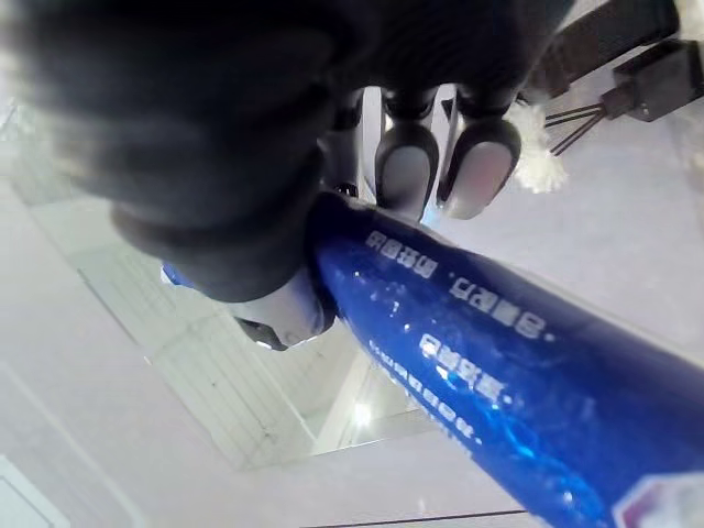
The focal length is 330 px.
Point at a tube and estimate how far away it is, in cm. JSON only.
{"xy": [484, 364], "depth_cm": 6.4}
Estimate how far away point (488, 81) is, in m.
0.073
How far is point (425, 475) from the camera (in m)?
0.627
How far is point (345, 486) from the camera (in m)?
0.712
